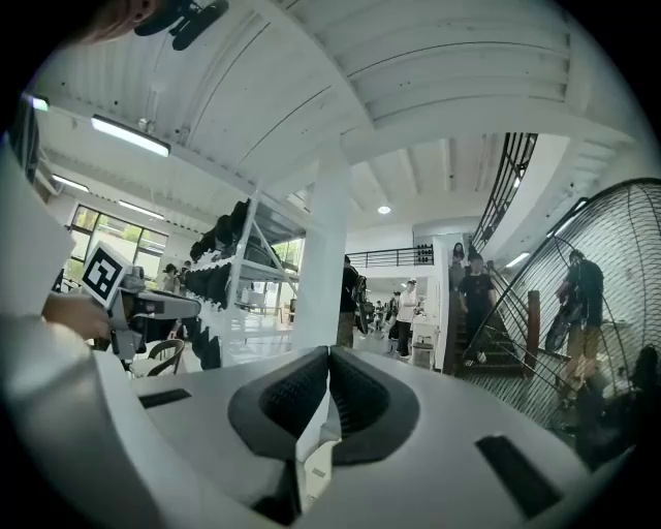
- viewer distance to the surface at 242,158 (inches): 62.5
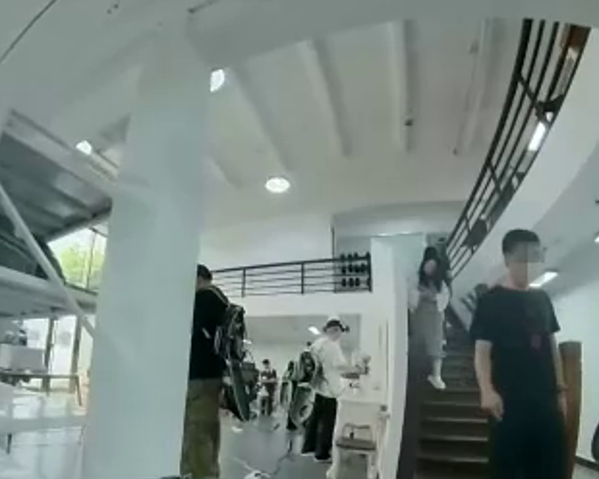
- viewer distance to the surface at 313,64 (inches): 211.8
